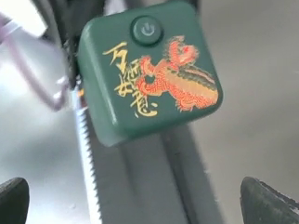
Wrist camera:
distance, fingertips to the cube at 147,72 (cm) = 5.1
